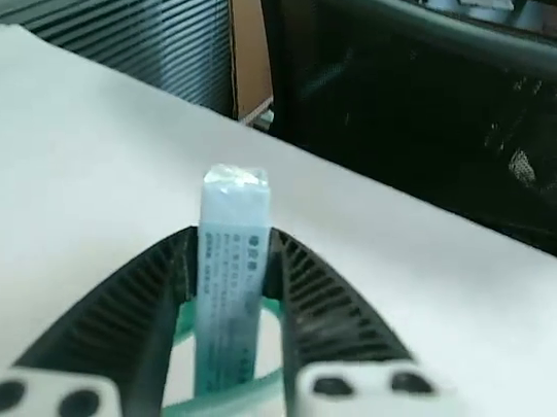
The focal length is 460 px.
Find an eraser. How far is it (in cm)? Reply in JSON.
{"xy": [230, 283], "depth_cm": 12.6}
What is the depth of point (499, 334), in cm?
36.8
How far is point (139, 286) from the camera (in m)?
0.104
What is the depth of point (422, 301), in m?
0.385
